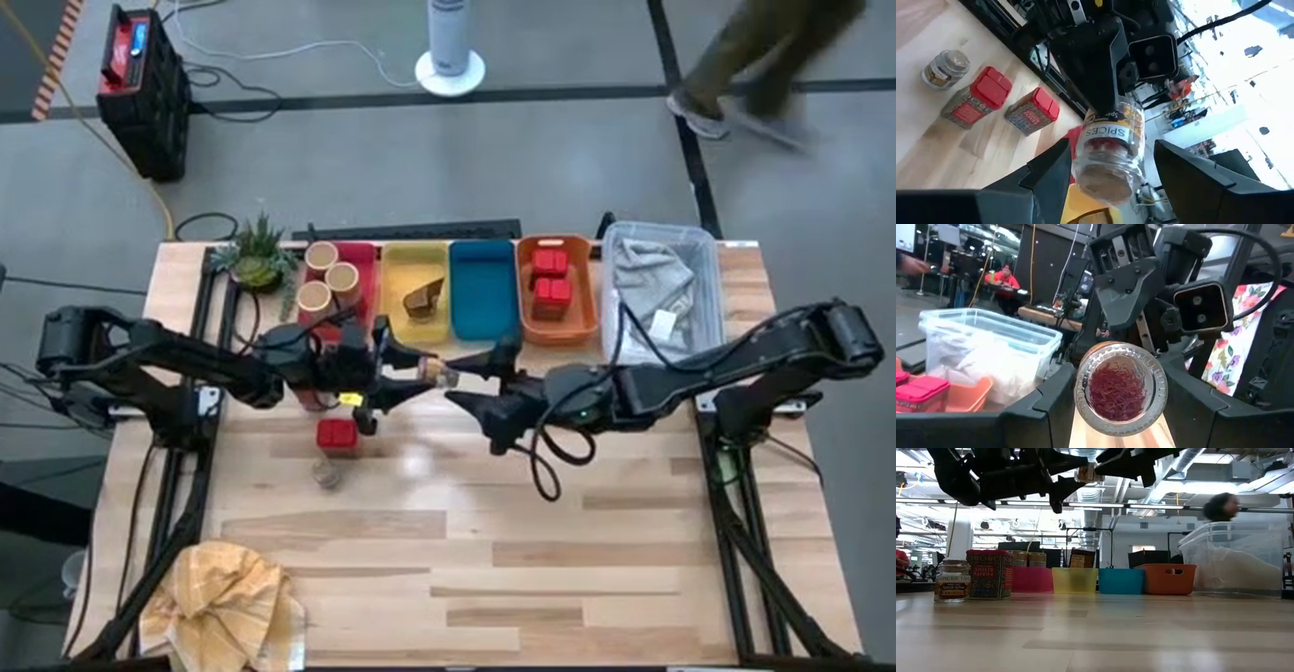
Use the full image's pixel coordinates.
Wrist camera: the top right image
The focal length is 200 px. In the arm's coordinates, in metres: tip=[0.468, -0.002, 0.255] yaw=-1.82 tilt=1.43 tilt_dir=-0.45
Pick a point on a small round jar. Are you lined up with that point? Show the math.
Small round jar: at (946, 68)
Where the gripper would land if lowered vertically: (1117, 148)
Offset right in the picture ≈ -0.107 m
Offset up in the picture ≈ 0.194 m
Picture right, in the arm's axes = (cos(yaw), sin(yaw)) = (cos(-1.82), sin(-1.82)) = (-0.247, -0.969)
Picture up, in the arm's axes = (-sin(yaw), cos(yaw)) = (0.969, -0.247)
Move = offset right × picture right + offset up × picture up = -0.107 × (-0.247, -0.969) + 0.194 × (0.969, -0.247) = (0.214, 0.056) m
Goal = tip + move = (0.468, -0.002) + (0.214, 0.056) = (0.682, 0.054) m
Distance to move = √(0.214² + 0.056²) = 0.221 m
Lined up (within 0.02 m)? 0.221 ≥ 0.02, so no
